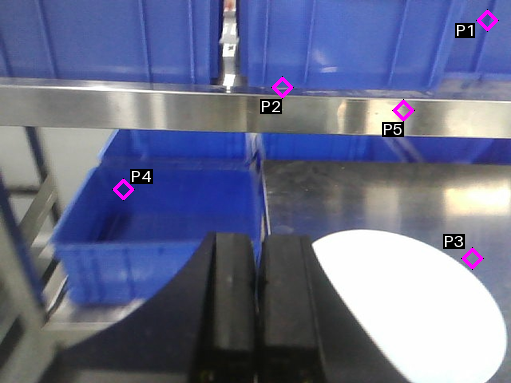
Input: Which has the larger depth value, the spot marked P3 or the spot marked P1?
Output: spot marked P1
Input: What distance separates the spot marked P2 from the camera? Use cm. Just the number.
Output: 57.7
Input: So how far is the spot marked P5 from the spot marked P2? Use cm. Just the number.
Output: 17.6
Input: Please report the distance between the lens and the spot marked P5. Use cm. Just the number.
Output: 56.4
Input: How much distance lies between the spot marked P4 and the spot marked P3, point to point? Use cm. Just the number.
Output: 83.6
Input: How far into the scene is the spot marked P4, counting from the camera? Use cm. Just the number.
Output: 104.3
